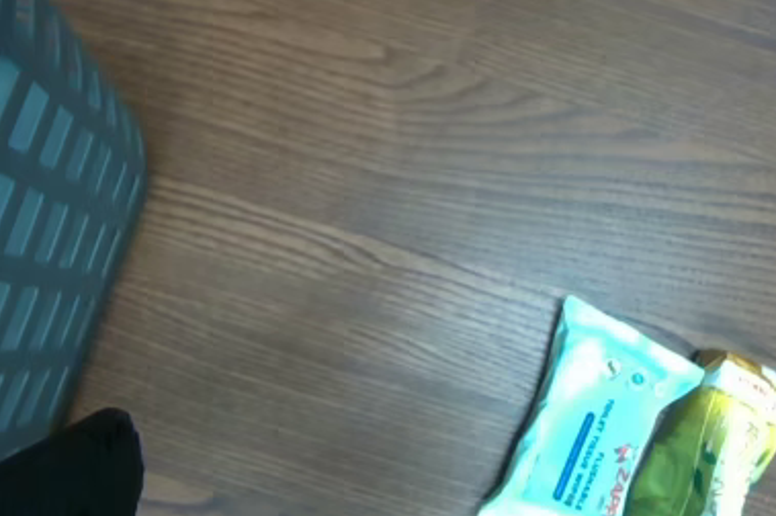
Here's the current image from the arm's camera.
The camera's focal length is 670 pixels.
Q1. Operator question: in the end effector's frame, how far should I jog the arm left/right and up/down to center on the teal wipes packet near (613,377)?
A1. right 3.0 in, down 6.9 in

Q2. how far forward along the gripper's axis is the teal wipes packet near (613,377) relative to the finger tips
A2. 8.8 in

